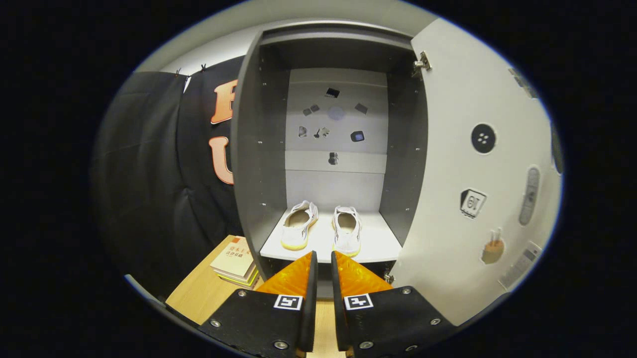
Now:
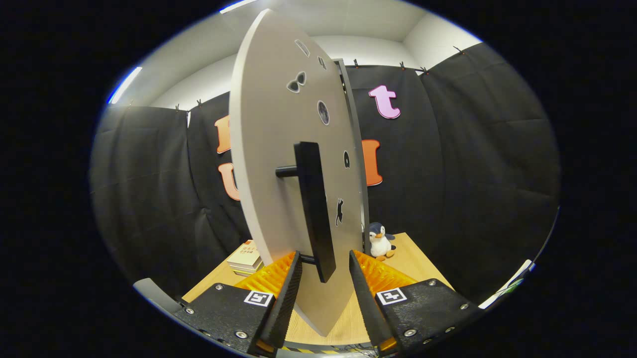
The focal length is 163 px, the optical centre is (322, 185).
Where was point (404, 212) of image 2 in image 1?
hidden
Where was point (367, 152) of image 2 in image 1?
hidden
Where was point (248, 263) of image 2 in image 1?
[236, 272]
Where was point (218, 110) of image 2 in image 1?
[222, 75]
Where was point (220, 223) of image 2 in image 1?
[204, 208]
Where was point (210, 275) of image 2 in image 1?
[191, 276]
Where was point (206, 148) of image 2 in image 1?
[199, 117]
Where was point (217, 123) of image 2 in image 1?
[217, 89]
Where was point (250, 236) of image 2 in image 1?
[239, 229]
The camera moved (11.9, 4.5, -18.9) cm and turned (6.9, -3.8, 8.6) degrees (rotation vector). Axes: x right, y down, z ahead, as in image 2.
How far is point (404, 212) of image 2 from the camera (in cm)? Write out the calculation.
Match in image 1: hidden, so can't triangulate
Depth ≈ 97.4 cm
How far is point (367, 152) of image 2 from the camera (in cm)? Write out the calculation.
Match in image 1: hidden, so can't triangulate
Depth ≈ 94.3 cm
